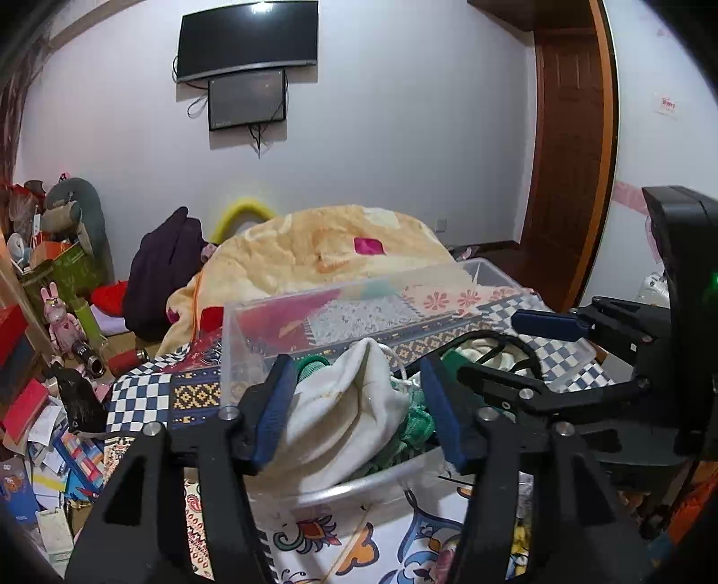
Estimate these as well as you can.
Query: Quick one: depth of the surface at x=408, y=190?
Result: Approx. 1.66 meters.
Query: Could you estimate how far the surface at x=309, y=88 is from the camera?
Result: Approx. 1.16 meters.
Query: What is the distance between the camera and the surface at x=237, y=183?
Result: Approx. 1.29 meters.
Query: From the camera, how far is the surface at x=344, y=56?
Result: Approx. 1.11 meters.
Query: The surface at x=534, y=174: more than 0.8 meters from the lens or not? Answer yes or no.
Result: Yes.
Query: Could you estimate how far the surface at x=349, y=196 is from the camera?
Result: Approx. 1.55 meters.
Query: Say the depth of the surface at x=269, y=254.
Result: Approx. 0.71 meters.
